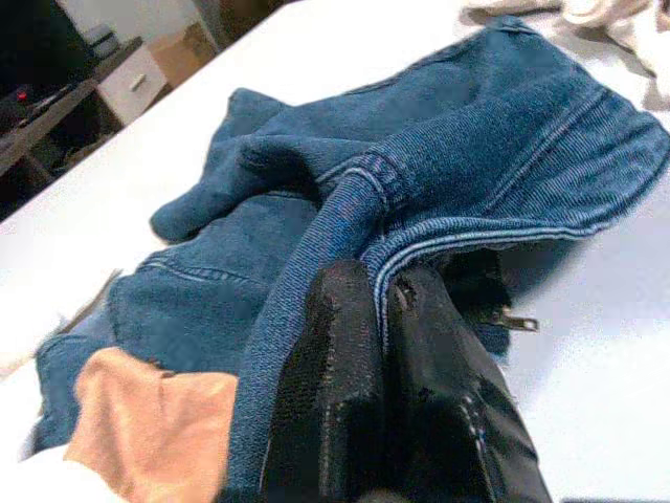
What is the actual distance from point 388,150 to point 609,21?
262mm

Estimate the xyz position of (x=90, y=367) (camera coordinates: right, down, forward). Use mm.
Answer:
(-83, 37, 139)

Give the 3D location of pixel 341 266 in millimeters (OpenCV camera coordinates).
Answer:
(0, 2, 85)

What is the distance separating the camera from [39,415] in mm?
187

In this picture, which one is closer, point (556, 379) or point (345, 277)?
point (345, 277)

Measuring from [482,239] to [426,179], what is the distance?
0.85 inches

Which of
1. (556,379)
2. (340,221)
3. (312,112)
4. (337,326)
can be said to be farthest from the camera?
(312,112)

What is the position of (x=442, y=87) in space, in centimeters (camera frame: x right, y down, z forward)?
(5.3, -8.8, 22.0)

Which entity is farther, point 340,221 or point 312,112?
point 312,112

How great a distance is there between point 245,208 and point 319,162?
0.063 meters

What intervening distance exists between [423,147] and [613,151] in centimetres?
6.6

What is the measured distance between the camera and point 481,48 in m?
0.219

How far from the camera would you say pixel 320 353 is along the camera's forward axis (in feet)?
0.207

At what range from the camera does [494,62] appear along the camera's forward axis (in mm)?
206

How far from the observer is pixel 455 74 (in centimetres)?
22.1

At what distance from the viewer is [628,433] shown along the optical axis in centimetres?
12.6

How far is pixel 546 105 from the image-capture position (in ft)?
0.445

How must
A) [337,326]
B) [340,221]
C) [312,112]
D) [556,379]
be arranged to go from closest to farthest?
[337,326] → [340,221] → [556,379] → [312,112]

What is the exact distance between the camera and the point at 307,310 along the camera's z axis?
7.6 centimetres

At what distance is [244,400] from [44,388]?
14.7 cm

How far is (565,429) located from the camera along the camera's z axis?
5.21 inches

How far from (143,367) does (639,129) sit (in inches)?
7.17

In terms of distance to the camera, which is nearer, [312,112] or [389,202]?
[389,202]
